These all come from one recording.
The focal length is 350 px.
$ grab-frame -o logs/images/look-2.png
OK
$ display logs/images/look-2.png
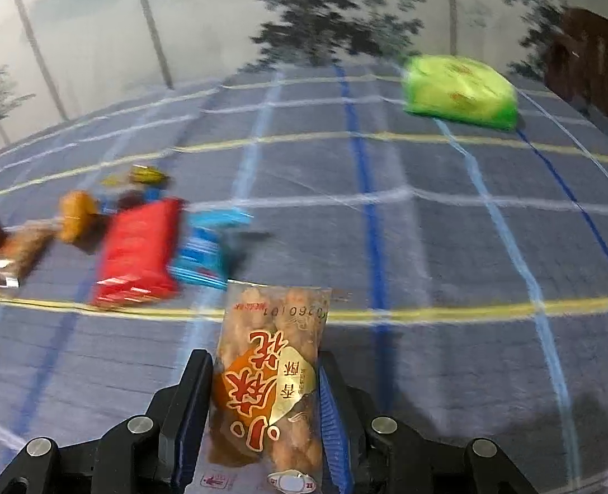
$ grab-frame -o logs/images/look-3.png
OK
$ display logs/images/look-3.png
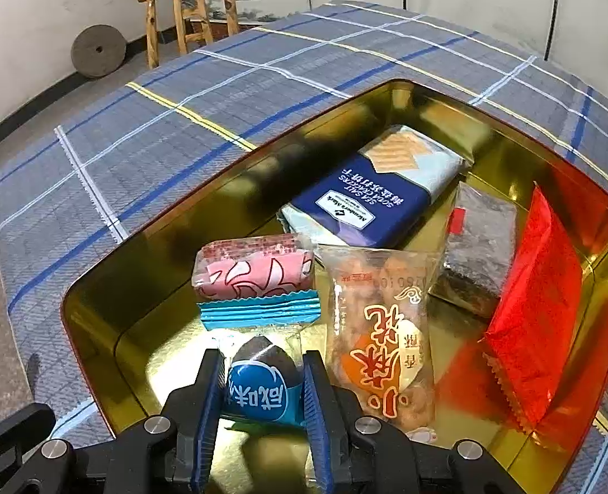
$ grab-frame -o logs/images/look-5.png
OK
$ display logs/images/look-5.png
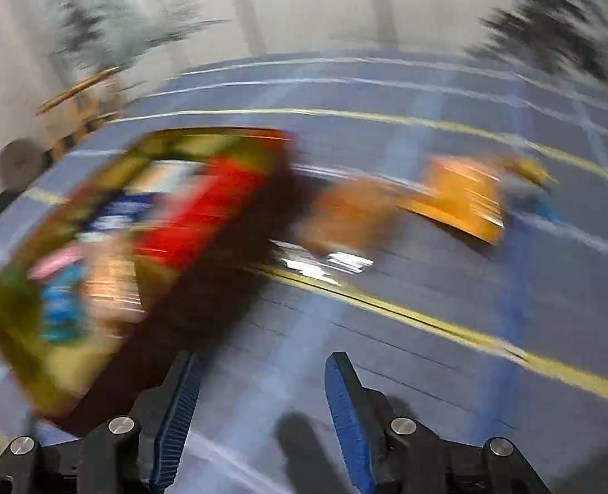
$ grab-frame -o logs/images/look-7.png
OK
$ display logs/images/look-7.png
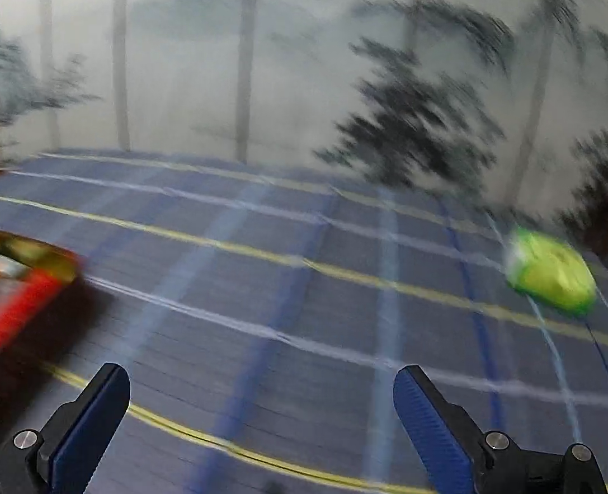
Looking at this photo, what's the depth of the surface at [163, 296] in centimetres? 29.9
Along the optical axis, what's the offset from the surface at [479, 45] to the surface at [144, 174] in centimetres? -29.2
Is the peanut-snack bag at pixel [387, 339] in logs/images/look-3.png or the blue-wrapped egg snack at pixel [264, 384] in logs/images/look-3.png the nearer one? blue-wrapped egg snack
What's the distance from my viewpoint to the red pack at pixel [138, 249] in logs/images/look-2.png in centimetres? 22.7
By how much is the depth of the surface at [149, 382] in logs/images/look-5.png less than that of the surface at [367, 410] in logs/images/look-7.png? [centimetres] 7.3
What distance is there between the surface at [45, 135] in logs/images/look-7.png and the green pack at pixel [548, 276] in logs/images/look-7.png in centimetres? 187.9
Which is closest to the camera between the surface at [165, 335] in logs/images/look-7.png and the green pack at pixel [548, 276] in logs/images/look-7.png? surface at [165, 335] in logs/images/look-7.png
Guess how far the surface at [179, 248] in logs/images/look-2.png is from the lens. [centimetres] 24.1
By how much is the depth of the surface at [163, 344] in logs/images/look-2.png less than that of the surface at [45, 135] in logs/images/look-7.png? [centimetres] 107.3
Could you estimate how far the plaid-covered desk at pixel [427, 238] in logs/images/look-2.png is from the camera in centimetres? 22.7
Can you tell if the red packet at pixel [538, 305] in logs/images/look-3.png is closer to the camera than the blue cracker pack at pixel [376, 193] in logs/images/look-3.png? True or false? True
